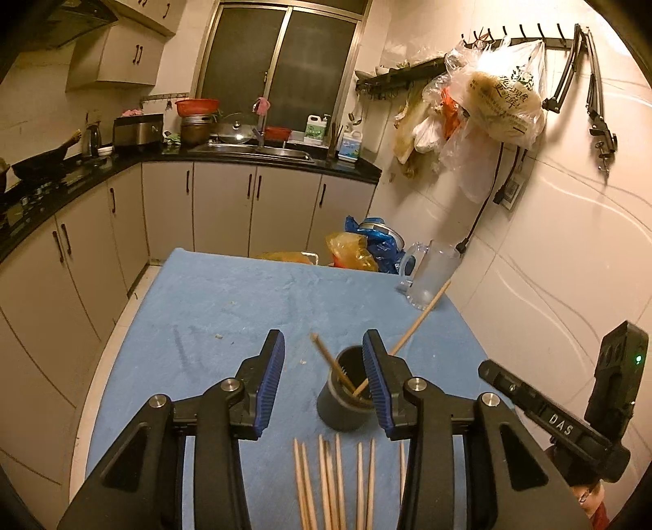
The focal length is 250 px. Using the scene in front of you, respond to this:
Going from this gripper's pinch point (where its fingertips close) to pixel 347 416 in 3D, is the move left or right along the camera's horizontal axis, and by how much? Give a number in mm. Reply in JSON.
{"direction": "right", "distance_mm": 28}

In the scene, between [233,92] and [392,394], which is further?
[233,92]

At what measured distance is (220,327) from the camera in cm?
38.3

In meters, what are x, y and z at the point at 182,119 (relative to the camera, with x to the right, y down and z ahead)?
(-0.956, -1.026, 1.261)

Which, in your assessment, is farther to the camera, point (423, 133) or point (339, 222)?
point (339, 222)

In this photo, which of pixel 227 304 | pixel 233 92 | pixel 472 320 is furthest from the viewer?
pixel 233 92

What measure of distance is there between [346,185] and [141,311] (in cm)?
128.3

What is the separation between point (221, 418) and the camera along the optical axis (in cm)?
6.3

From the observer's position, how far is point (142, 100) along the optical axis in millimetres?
1176

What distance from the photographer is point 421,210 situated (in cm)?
98.5

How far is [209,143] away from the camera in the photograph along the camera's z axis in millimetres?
1465

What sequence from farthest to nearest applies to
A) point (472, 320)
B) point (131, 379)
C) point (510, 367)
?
1. point (472, 320)
2. point (510, 367)
3. point (131, 379)

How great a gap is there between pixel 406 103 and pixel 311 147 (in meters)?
0.860

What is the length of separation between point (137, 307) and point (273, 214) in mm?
998

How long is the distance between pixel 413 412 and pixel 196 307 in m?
0.422

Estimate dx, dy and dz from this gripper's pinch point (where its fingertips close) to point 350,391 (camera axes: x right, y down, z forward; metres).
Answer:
(0.028, 0.093, 0.114)

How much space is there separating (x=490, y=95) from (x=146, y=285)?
1.851 m

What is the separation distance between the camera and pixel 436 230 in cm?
88.3

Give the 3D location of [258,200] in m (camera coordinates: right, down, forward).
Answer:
(-0.379, -0.410, 1.369)

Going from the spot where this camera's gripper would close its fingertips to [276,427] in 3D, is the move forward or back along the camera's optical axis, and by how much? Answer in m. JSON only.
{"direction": "forward", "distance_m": 0.142}

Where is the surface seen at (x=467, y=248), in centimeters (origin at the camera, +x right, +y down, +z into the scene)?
(46.5, -7.4, 71.6)

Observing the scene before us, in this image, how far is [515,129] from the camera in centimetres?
39.4

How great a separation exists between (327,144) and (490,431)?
196.0 centimetres

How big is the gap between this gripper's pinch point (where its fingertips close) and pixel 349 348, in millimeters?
166

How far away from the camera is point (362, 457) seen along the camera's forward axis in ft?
0.838

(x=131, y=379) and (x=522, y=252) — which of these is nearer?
(x=131, y=379)

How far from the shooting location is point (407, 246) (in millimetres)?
1079
